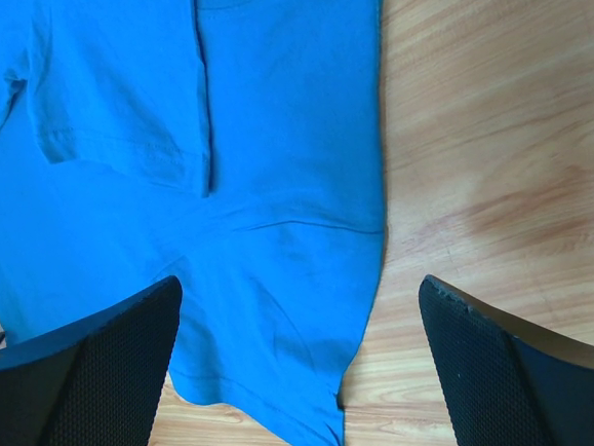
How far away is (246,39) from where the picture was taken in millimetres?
189

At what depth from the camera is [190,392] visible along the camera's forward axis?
28.8 cm

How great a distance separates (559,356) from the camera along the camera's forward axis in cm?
7.1

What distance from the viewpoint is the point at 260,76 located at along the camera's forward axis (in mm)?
192

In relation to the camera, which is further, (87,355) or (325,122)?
(325,122)

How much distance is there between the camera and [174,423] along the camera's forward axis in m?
0.374

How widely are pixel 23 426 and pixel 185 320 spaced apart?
0.231 metres

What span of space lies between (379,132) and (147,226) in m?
0.187

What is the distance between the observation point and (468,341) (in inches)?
4.08

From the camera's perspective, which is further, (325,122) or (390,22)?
(325,122)

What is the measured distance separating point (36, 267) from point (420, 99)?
0.429m

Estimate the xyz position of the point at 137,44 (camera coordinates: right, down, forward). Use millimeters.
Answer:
(-90, -100, 225)

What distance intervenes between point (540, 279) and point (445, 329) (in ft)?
0.204

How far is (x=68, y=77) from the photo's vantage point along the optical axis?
269 mm

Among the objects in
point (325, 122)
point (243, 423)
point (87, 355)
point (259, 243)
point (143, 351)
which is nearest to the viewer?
point (87, 355)

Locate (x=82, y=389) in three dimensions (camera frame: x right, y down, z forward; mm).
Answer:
(-45, 35, 82)

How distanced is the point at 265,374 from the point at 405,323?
11.5 cm

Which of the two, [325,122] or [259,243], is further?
[259,243]

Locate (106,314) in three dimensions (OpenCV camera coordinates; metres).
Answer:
(-0.050, 0.024, 0.103)

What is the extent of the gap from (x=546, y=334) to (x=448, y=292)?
0.035 m

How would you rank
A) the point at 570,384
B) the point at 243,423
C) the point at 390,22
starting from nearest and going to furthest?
the point at 570,384
the point at 390,22
the point at 243,423

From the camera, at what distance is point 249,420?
30.2 centimetres

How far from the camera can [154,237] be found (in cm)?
28.5
